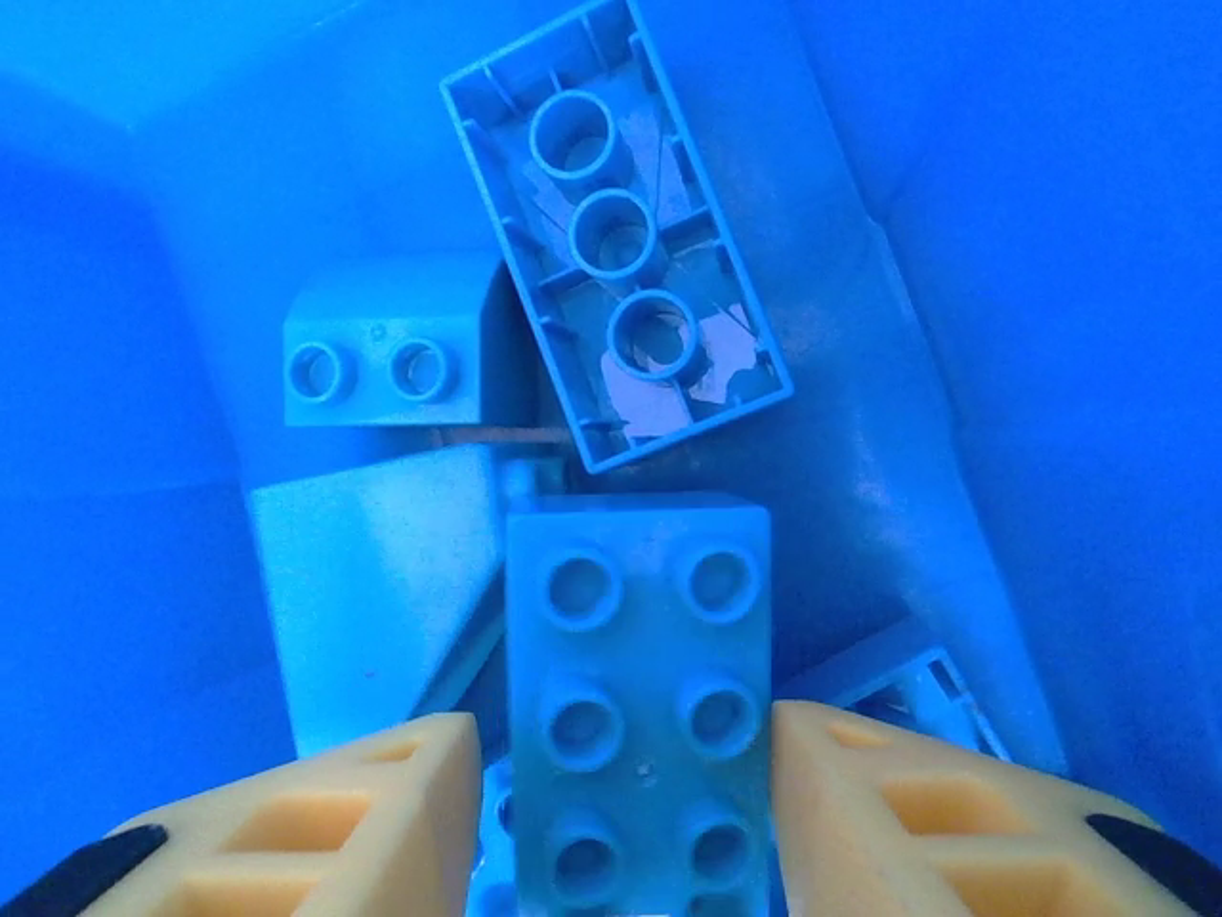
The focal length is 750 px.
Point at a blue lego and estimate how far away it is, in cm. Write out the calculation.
Position in the image: (638, 597)
Edge pixels: (510, 703), (768, 703)
Span in the image = 768 - 510 = 258 px
Actual span ≈ 3.0 cm
Depth = focal length × actual span / span in the image = 750 × 3.0 / 258 = 8.7 cm
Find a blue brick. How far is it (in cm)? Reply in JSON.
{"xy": [405, 342], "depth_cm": 10.5}
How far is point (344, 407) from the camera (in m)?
0.109
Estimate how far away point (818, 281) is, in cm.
12.3
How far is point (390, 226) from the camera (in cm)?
13.9
